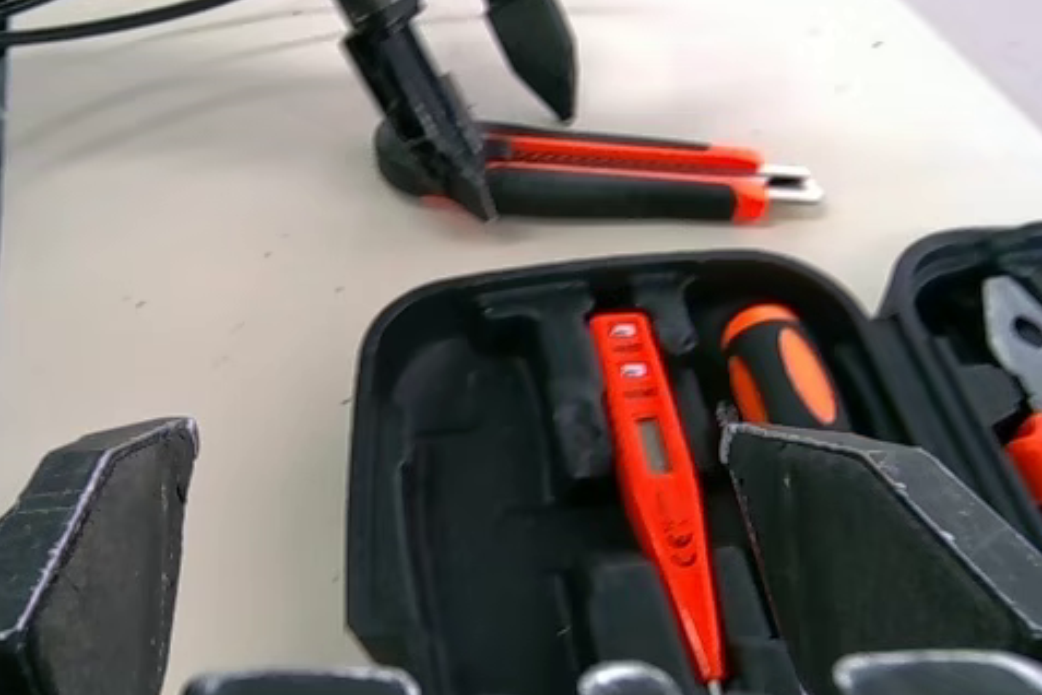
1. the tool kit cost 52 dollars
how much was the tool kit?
52 dollars
2. how wide would u say the slim orange screwdriver located at (654, 475) is
I need it in centimetres. Reply in plain English.
The slim orange screwdriver located at (654, 475) has a width of 1.9 centimetres.
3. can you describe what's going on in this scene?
an open black tool case sits on a pale tabletop with a few orange and black tools in its molded slots. a utility knife lies on the table behind it, with another dark gripper reaching down over it. the camera's own dark gripper fingers show at the bottom left and right.
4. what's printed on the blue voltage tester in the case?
the tester is red-orange, not blue
